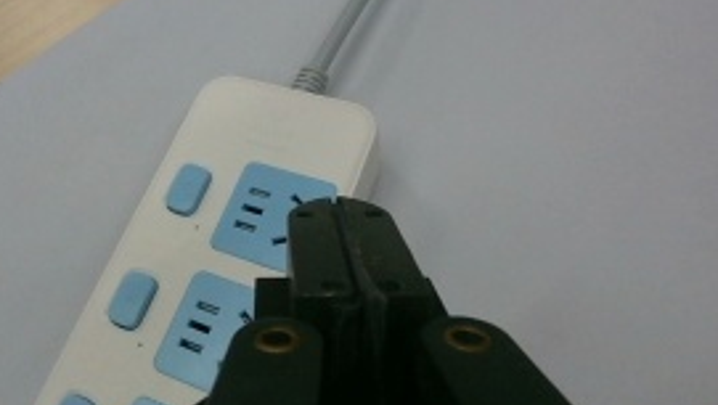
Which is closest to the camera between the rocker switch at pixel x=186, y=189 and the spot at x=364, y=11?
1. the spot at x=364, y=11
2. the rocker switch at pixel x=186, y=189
2
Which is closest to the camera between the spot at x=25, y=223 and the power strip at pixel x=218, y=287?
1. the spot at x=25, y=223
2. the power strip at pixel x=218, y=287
2
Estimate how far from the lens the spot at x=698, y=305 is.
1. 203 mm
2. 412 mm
1
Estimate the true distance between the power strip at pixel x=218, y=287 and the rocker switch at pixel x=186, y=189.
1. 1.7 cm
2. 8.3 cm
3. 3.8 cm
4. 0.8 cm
3
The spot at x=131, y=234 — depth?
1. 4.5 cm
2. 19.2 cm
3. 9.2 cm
2
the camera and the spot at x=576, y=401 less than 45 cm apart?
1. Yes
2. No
1
